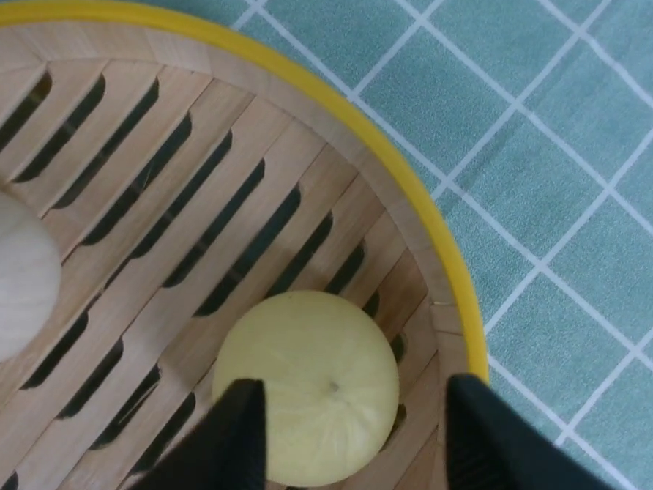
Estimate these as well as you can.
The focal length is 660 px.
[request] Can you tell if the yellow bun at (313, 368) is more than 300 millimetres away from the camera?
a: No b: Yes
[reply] a
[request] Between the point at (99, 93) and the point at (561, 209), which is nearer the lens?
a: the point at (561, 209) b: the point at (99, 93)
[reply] b
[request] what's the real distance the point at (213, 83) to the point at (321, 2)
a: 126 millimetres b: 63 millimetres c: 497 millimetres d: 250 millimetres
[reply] b
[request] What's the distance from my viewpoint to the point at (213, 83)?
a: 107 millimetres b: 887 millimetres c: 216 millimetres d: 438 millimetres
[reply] c
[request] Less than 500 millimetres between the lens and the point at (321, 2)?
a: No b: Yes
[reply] b
